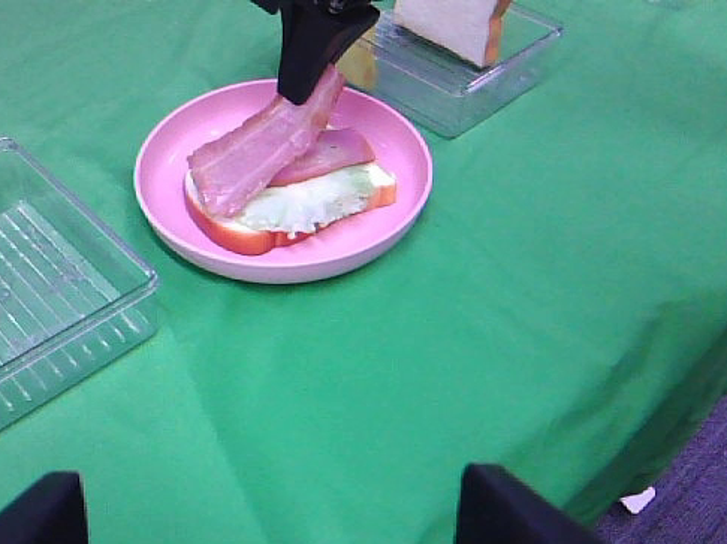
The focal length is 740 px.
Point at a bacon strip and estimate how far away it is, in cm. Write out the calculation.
Location: (235, 165)
Endpoints: (199, 193), (334, 102)
Span in the image = sqrt((334 - 199)^2 + (193 - 102)^2) = 163 px
True span: about 11.3 cm
Depth = focal length * true span / span in the image = 740 * 11.3 / 163 = 51.3 cm
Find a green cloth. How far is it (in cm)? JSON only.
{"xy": [272, 455], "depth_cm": 40.6}
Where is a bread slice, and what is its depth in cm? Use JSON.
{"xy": [281, 215], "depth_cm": 49.7}
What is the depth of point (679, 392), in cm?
48.5
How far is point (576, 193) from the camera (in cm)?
54.0
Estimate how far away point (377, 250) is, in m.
0.479
